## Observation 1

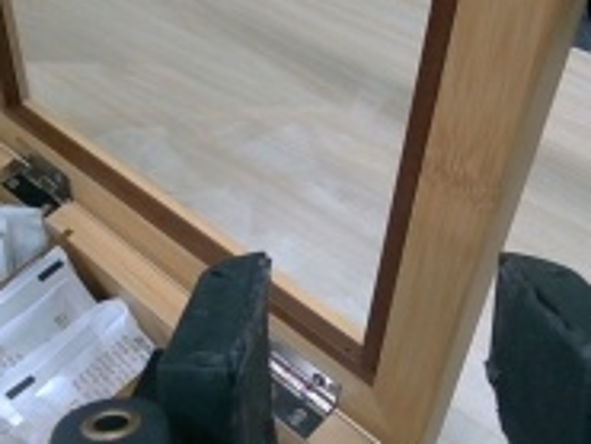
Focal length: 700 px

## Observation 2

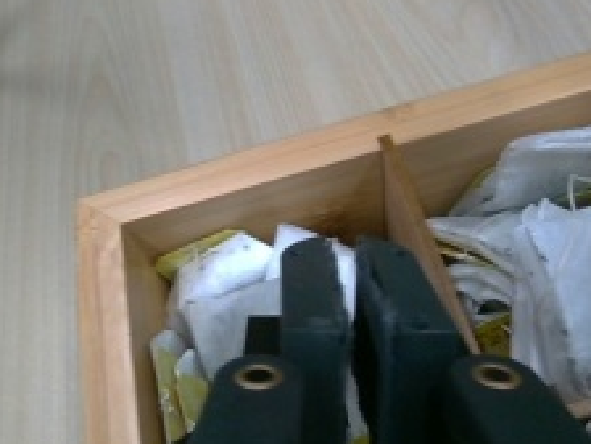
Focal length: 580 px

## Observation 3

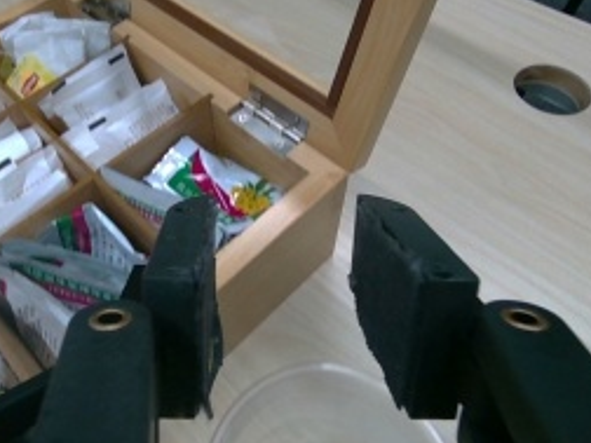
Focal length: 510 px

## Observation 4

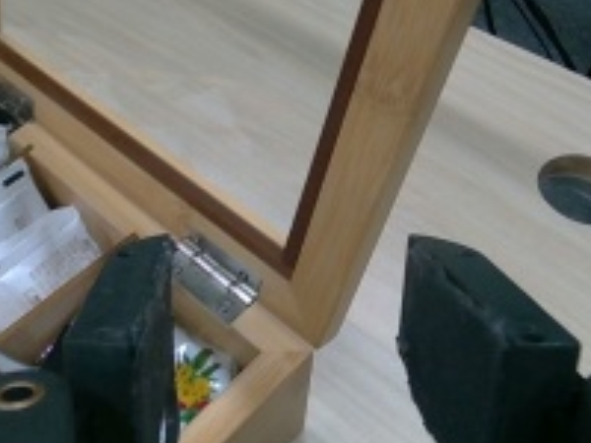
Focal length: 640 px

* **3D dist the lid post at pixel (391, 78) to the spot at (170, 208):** 4.3 in
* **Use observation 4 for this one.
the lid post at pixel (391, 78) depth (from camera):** 6.3 in
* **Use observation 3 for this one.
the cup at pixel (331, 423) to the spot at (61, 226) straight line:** 5.2 in
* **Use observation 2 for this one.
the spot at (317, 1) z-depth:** 11.1 in
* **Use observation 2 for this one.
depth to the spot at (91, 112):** 10.6 in
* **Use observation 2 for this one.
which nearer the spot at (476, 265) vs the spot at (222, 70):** the spot at (476, 265)
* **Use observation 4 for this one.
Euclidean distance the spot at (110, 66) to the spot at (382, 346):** 6.7 in
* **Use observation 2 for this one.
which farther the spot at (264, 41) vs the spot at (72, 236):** the spot at (264, 41)
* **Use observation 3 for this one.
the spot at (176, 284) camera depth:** 2.8 in
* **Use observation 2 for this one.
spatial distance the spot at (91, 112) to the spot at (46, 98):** 1.1 in
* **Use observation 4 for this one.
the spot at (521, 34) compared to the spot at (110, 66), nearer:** the spot at (110, 66)
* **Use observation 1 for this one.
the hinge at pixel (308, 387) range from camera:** 8.0 in
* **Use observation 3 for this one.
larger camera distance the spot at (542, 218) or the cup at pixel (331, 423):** the spot at (542, 218)
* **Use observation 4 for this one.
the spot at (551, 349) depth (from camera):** 2.7 in
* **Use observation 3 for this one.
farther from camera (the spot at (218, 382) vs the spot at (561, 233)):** the spot at (561, 233)
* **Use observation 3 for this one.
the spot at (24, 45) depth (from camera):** 10.6 in
